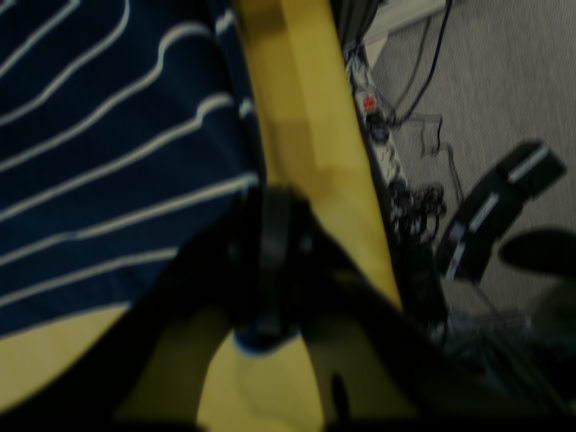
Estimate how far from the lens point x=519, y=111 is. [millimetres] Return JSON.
{"result_mm": 857}
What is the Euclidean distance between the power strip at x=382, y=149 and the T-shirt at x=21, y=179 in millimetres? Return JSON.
{"result_mm": 747}
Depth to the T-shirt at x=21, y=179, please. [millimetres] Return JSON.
{"result_mm": 192}
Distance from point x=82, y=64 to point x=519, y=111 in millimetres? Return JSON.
{"result_mm": 985}
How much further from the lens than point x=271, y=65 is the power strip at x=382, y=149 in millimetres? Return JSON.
{"result_mm": 647}
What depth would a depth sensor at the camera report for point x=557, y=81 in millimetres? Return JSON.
{"result_mm": 833}
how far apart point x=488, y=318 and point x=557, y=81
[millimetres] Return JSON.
{"result_mm": 629}
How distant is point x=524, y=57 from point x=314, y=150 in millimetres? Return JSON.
{"result_mm": 919}
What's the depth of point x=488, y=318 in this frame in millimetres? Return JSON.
{"result_mm": 957}
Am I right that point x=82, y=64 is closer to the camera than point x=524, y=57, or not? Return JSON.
{"result": true}
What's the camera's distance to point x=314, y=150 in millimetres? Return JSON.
{"result_mm": 177}
